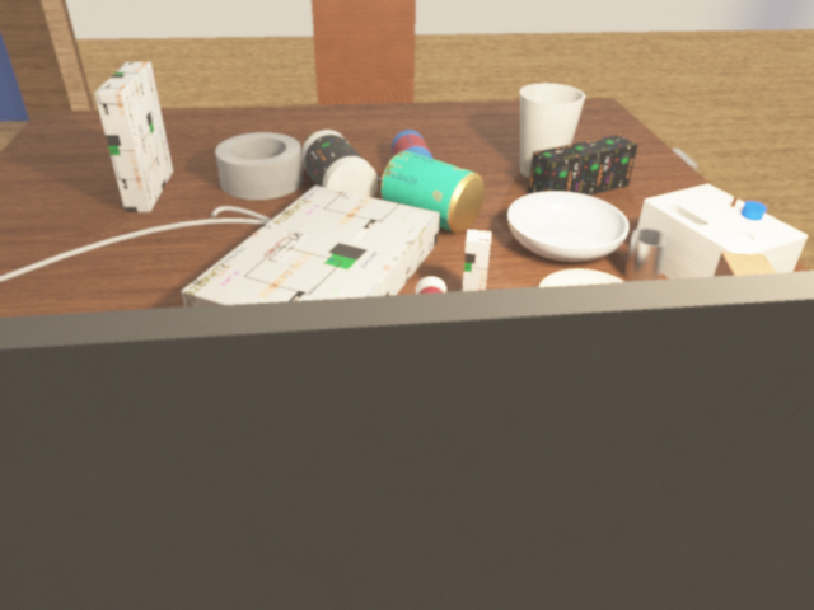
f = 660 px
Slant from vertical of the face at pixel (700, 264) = 0°
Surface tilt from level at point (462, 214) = 90°
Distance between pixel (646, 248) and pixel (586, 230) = 12.8 cm
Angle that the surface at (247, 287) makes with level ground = 0°
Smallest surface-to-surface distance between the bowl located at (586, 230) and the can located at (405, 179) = 3.8 cm
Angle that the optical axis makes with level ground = 36°
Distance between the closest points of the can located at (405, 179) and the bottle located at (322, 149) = 1.7 cm
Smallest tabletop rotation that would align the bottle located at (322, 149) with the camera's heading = 25°
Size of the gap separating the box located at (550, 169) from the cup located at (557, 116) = 1.5 cm
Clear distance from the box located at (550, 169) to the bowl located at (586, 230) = 2.8 cm
